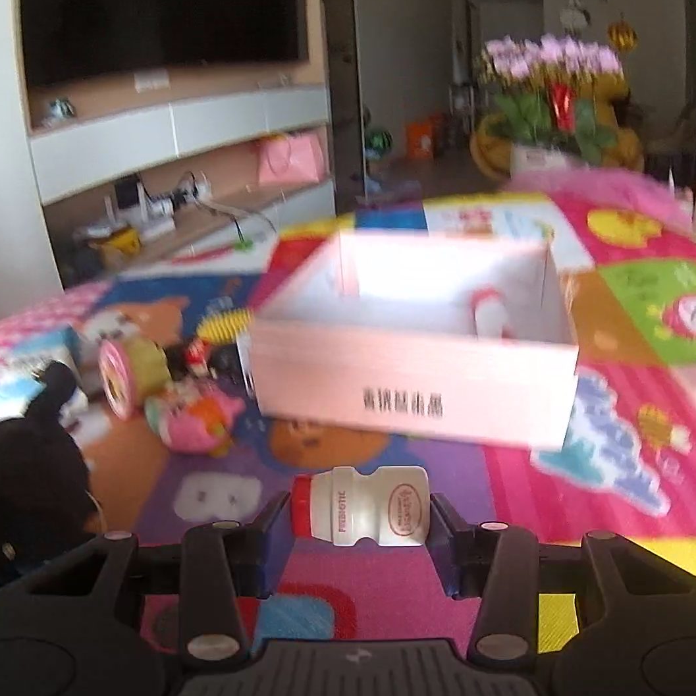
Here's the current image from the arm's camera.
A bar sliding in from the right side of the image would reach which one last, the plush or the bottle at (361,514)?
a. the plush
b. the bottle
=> a.
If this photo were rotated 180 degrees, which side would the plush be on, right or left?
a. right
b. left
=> a.
